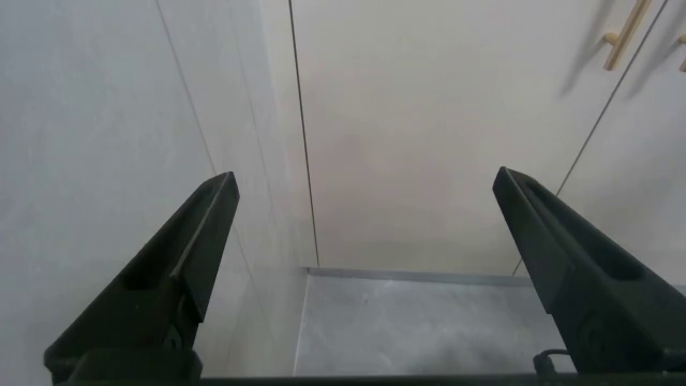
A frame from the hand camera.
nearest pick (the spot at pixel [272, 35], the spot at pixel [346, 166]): spot at pixel [272, 35]
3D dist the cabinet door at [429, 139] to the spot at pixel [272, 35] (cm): 24
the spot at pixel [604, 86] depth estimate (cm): 42
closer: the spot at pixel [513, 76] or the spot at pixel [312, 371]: spot at pixel [513, 76]
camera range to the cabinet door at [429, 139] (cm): 48
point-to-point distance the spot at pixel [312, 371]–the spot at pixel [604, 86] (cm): 64
